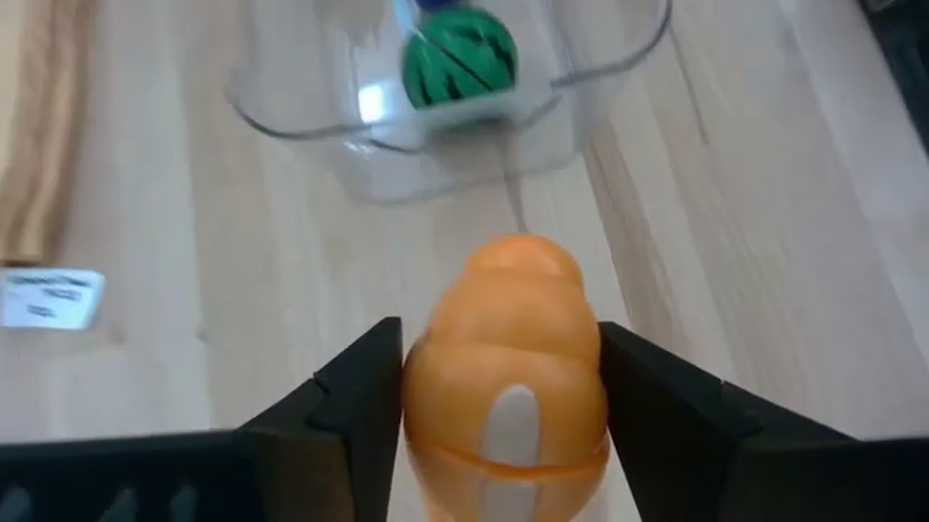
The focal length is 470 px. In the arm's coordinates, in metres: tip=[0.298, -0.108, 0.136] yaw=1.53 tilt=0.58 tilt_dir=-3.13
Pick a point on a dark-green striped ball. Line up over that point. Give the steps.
Dark-green striped ball: pixel (459, 52)
Where the gripper would land: (511, 347)
Error right in the image ~ -0.017 m
Error up in the image ~ 0.145 m
Image right, in the arm's axes = (cos(yaw), sin(yaw)) = (cos(1.53), sin(1.53)) = (0.041, 0.999)
Image up, in the arm's axes = (-sin(yaw), cos(yaw)) = (-0.999, 0.041)
Move = error right * image right + error up * image up = -0.017 * (0.041, 0.999) + 0.145 * (-0.999, 0.041) = (-0.146, -0.011) m
Target = tip + move = (0.298, -0.108) + (-0.146, -0.011) = (0.152, -0.119) m
Distance to move = sqrt((-0.146)**2 + (-0.011)**2) = 0.146 m
Lined up before moving (within 0.02 m)? 0.146 >= 0.02, so no
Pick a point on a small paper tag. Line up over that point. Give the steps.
Small paper tag: pixel (50, 295)
Where the gripper would land: (511, 347)
Error right in the image ~ -0.262 m
Error up in the image ~ 0.040 m
Image right, in the arm's axes = (cos(yaw), sin(yaw)) = (cos(1.53), sin(1.53)) = (0.041, 0.999)
Image up, in the arm's axes = (-sin(yaw), cos(yaw)) = (-0.999, 0.041)
Move = error right * image right + error up * image up = -0.262 * (0.041, 0.999) + 0.040 * (-0.999, 0.041) = (-0.051, -0.260) m
Target = tip + move = (0.298, -0.108) + (-0.051, -0.260) = (0.247, -0.368) m
Distance to move = sqrt((-0.051)**2 + (-0.260)**2) = 0.265 m
Lined up before moving (within 0.02 m)? 0.265 >= 0.02, so no
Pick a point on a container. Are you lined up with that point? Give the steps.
Container: pixel (314, 89)
Where the gripper would land: (511, 347)
Error right in the image ~ -0.110 m
Error up in the image ~ 0.167 m
Image right, in the arm's axes = (cos(yaw), sin(yaw)) = (cos(1.53), sin(1.53)) = (0.041, 0.999)
Image up, in the arm's axes = (-sin(yaw), cos(yaw)) = (-0.999, 0.041)
Move = error right * image right + error up * image up = -0.110 * (0.041, 0.999) + 0.167 * (-0.999, 0.041) = (-0.171, -0.103) m
Target = tip + move = (0.298, -0.108) + (-0.171, -0.103) = (0.127, -0.211) m
Distance to move = sqrt((-0.171)**2 + (-0.103)**2) = 0.200 m
Lined up (within 0.02 m)? 0.200 >= 0.02, so no
